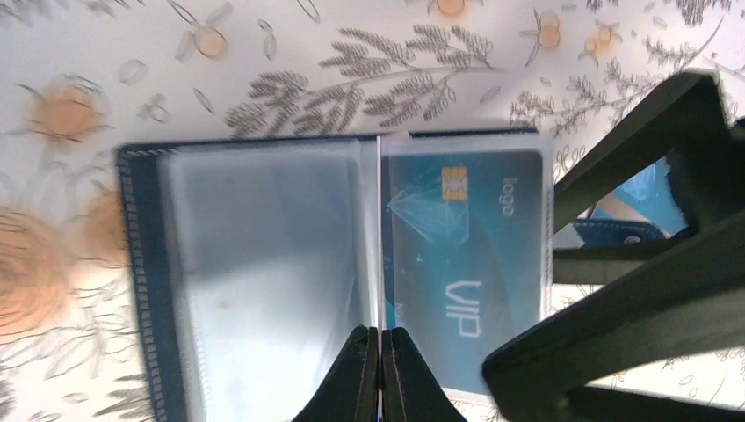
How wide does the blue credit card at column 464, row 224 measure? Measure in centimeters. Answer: Maybe 5.2 centimeters.
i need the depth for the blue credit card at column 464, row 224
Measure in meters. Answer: Around 0.126 meters.
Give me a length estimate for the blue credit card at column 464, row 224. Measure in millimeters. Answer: close to 84 millimeters
